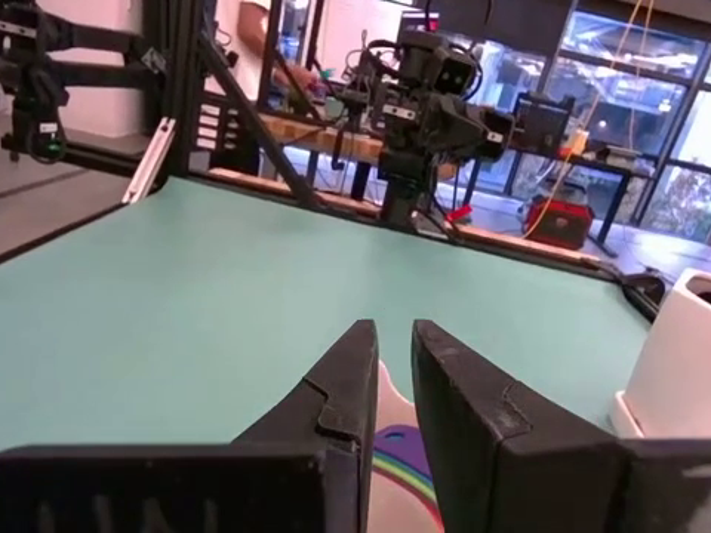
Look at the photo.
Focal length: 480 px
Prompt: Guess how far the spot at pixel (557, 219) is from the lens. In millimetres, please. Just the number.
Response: 4220

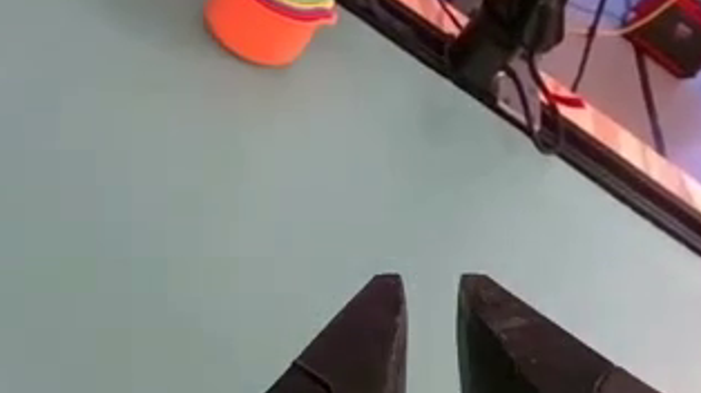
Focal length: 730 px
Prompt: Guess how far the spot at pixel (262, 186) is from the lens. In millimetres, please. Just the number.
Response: 465

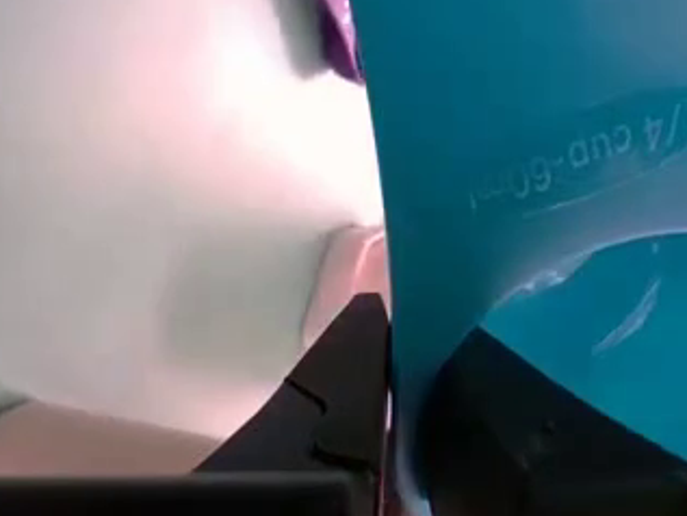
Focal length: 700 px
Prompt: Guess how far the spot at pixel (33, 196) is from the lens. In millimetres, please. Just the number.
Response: 202

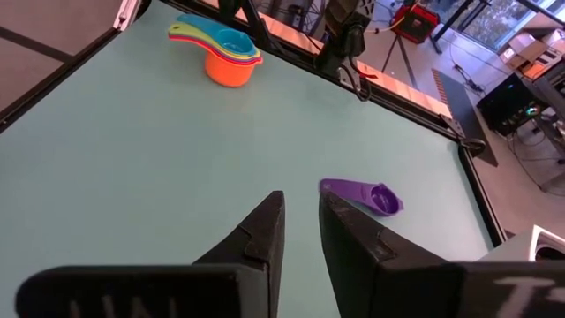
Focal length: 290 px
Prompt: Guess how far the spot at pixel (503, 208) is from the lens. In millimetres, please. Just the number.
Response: 2286

